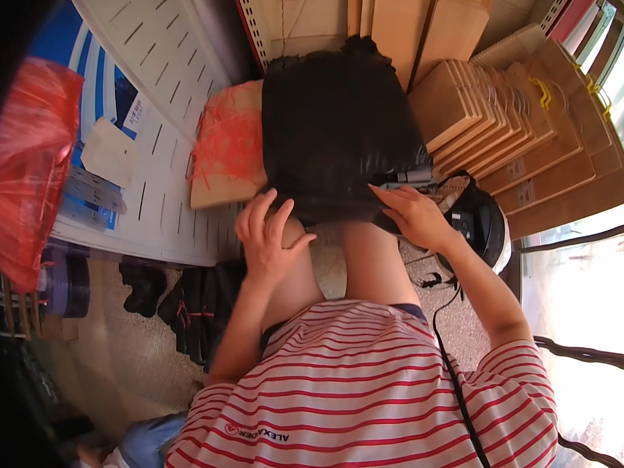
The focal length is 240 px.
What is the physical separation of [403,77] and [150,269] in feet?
4.18

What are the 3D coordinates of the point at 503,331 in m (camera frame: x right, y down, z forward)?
(0.291, 0.159, 0.263)

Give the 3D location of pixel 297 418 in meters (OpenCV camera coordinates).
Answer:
(-0.021, 0.174, 0.179)

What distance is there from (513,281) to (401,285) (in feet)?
2.32

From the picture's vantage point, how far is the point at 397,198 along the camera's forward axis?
35.5cm

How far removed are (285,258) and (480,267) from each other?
305mm

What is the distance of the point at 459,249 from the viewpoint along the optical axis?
0.31 meters

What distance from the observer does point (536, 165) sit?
0.48 metres

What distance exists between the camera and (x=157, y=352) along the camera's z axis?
0.98 metres

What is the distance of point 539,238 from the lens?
2.519 ft

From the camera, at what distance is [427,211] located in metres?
0.33

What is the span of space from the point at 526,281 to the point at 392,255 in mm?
791

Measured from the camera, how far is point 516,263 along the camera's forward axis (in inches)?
29.31

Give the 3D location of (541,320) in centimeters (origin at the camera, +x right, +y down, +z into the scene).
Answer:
(88.1, 36.0, 56.8)

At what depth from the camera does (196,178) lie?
60.6cm

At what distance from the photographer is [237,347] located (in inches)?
14.37

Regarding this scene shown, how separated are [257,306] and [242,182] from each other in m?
0.32

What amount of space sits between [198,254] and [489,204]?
2.831ft
